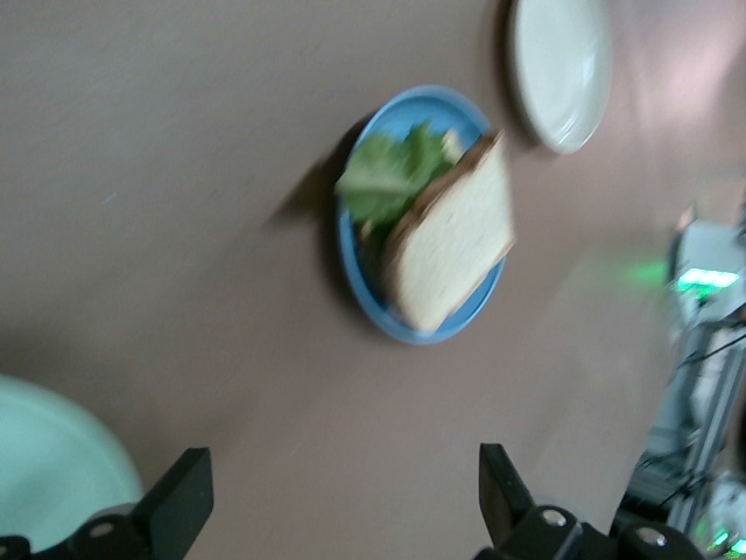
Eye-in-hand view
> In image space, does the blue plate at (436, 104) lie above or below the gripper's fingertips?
The blue plate at (436, 104) appears above the gripper's fingertips in the picture.
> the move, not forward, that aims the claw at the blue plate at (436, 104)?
Needs 0.060 m right and 0.193 m up to point at the blue plate at (436, 104).
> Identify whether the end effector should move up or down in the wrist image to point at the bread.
Up, in the camera frame.
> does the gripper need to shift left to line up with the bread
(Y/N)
N
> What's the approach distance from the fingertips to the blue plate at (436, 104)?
Something like 0.227 m.
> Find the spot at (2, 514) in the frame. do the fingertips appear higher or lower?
In the frame, the fingertips appear higher than the spot at (2, 514).
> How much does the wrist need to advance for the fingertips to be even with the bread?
0.177 m in the pointing direction.
